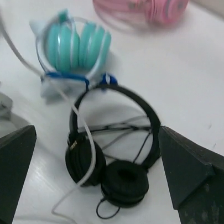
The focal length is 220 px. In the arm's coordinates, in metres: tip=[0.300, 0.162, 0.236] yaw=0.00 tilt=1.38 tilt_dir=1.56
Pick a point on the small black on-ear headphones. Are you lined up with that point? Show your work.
Small black on-ear headphones: at (113, 179)
Spot straight below the gripper: (91, 177)
Error right in the picture ~ 0.030 m
Error up in the picture ~ -0.003 m
Picture right, in the arm's axes = (cos(yaw), sin(yaw)) = (cos(0.00), sin(0.00)) = (1.000, 0.000)
Picture up, in the arm's axes = (-sin(yaw), cos(yaw)) = (0.000, 1.000)
Move = error right * picture right + error up * picture up = 0.030 * (1.000, 0.000) + (-0.003) * (0.000, 1.000) = (0.030, -0.003) m
New position = tip + move = (0.300, 0.162) + (0.030, -0.003) = (0.330, 0.159) m
Distance to move = sqrt(0.030**2 + (-0.003)**2) = 0.030 m
Lined up (within 0.02 m)? 0.030 >= 0.02, so no
